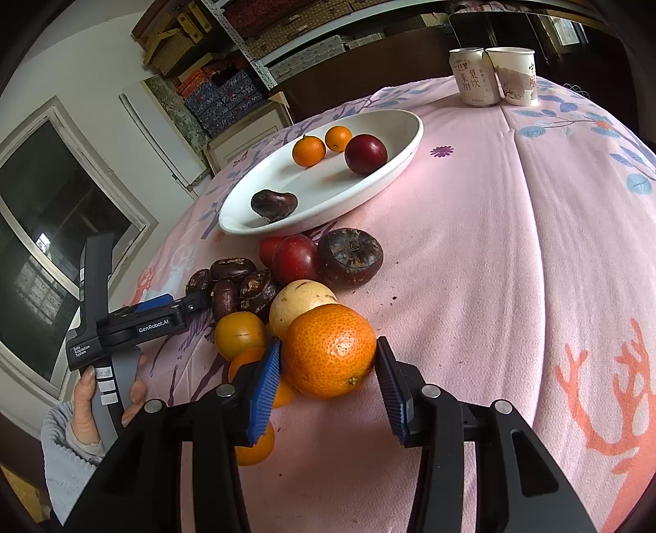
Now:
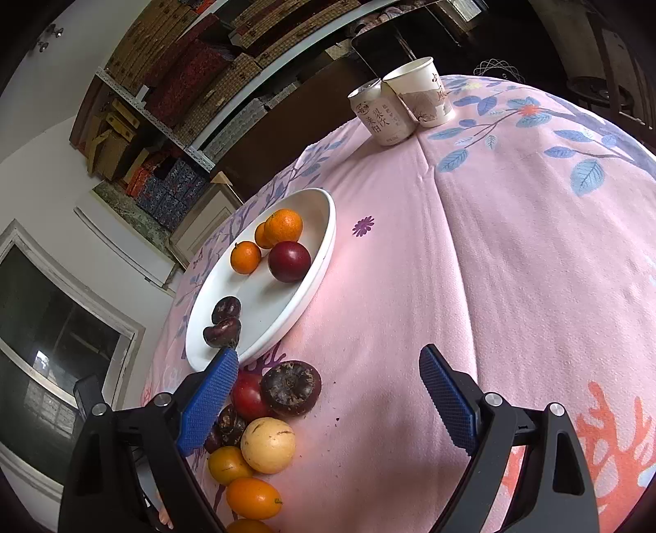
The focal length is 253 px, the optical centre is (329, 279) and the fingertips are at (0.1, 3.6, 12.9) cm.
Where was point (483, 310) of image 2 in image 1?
[550, 235]
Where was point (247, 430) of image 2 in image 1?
[287, 288]
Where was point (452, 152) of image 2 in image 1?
[532, 126]
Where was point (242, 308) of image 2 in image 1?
[294, 192]
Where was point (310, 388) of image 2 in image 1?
[375, 256]
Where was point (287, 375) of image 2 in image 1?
[352, 239]
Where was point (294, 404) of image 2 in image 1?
[356, 267]
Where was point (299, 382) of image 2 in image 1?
[364, 248]
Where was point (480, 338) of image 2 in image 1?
[547, 254]
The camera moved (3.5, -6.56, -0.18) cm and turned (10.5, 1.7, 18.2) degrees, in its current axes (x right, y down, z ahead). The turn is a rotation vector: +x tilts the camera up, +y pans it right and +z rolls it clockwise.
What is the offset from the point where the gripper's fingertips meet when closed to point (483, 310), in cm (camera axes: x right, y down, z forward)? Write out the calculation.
Match in image 1: (550, 235)
Lens distortion: too large to triangulate
Depth by eye ≈ 12.3 cm
Right of the camera ≈ 8.7 cm
Down from the camera ≈ 1.8 cm
Offset = (right, down, depth) − fingertips = (8.7, 1.8, 12.3) − (0.1, 3.6, 12.9) = (8.6, -1.8, -0.6) cm
Between the fingers? no
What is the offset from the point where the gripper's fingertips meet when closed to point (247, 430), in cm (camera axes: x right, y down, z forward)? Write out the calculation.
Match in image 1: (287, 288)
Lens distortion: too large to triangulate
Depth by eye ≈ 14.8 cm
Right of the camera ≈ -5.8 cm
Down from the camera ≈ 10.6 cm
Offset = (right, down, depth) − fingertips = (-5.8, 10.6, 14.8) − (0.1, 3.6, 12.9) = (-5.9, 7.0, 1.9) cm
Between the fingers? no
